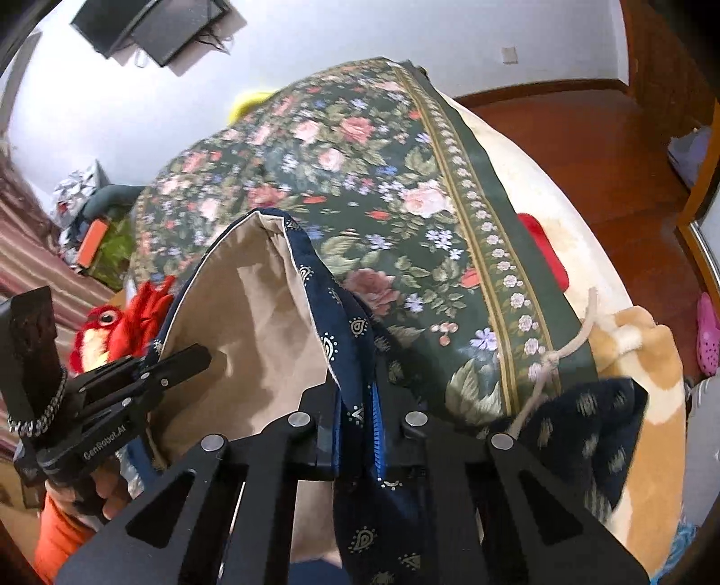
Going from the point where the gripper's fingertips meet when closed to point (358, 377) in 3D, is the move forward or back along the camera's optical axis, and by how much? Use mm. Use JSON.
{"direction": "back", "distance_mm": 34}

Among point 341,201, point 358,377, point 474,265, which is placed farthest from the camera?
point 341,201

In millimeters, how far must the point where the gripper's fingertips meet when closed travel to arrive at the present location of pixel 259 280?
93

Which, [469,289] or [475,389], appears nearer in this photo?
[475,389]

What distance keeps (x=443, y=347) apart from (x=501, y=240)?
10.8cm

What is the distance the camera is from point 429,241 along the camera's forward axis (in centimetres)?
25.2

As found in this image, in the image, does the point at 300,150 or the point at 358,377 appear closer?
the point at 358,377

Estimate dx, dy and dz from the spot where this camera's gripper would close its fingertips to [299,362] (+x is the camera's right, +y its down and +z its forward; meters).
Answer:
(-0.033, 0.003, 0.035)

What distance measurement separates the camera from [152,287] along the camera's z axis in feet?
1.25

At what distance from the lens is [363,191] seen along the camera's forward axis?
0.32 m

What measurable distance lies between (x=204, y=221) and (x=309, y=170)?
26.4 centimetres

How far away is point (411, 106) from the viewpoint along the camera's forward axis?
0.34 metres

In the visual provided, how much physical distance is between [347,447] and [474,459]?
4.1 cm

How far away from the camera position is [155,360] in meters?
0.15

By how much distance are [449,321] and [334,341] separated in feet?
0.39

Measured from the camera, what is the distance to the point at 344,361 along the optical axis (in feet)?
0.32

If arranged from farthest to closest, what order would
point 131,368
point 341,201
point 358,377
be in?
point 341,201 > point 131,368 > point 358,377

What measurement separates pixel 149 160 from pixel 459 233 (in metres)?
1.72

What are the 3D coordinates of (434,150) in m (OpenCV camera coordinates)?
(0.104, -0.182, 0.300)

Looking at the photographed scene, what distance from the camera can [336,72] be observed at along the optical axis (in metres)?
0.44

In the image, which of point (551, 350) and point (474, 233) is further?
point (474, 233)

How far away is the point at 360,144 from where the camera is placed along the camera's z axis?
0.34 metres

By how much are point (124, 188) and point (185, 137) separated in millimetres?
504

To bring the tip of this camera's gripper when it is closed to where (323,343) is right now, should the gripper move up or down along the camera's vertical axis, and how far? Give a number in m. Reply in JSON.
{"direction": "up", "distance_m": 0.020}

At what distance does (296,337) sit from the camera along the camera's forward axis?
17.0 centimetres

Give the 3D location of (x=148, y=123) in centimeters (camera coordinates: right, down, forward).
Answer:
(-106.5, -91.5, 94.3)

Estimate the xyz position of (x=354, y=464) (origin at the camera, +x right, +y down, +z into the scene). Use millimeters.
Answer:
(1, 56, 81)
